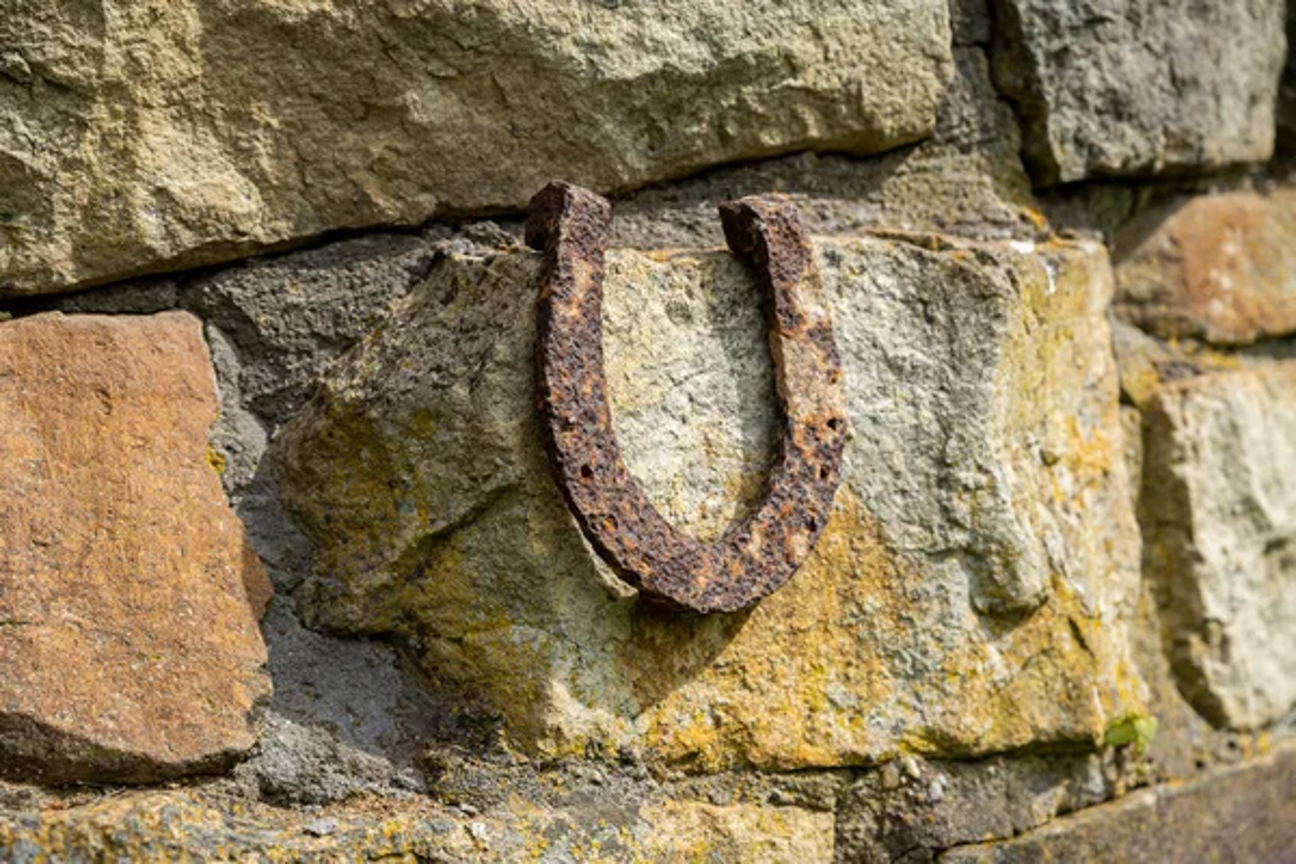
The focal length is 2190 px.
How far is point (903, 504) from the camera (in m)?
0.738
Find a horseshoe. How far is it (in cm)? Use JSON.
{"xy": [595, 435], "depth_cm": 67.0}
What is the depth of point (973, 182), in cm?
80.8
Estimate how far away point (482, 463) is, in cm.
67.9
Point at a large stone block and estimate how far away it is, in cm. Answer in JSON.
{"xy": [891, 575], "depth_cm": 73.5}
